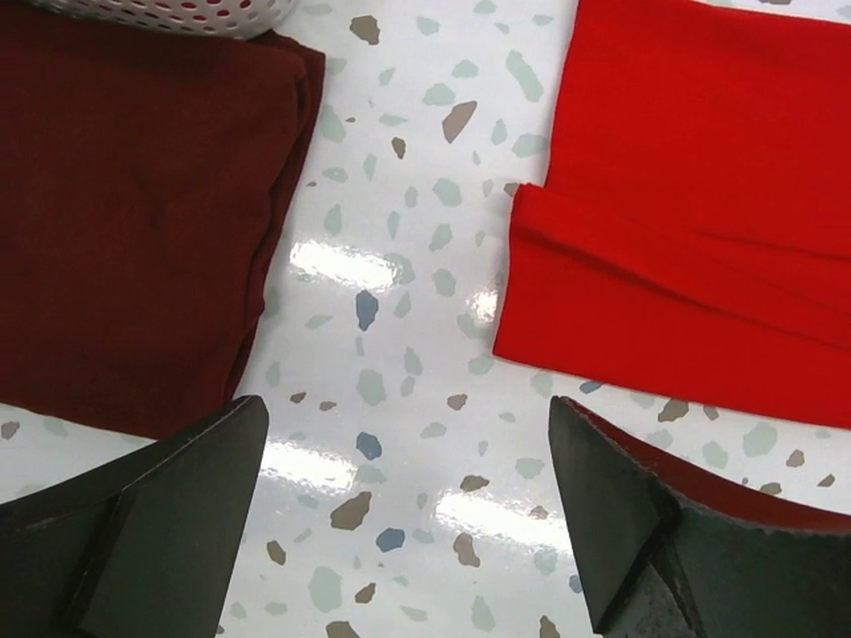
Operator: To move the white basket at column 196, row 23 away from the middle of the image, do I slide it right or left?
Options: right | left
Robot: left
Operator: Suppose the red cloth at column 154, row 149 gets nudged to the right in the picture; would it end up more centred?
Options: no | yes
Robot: yes
